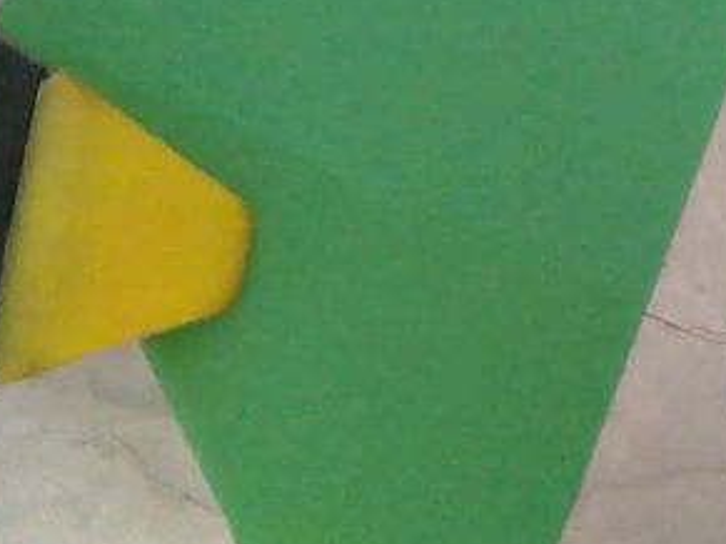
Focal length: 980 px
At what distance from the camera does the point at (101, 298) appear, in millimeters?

119 mm.

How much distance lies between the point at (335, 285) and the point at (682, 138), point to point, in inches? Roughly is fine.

2 in.

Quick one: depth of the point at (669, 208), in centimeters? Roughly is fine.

14 cm.

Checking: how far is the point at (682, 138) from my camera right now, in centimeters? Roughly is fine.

14 cm.

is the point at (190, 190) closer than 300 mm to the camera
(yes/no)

Yes.

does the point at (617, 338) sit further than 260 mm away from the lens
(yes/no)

No.

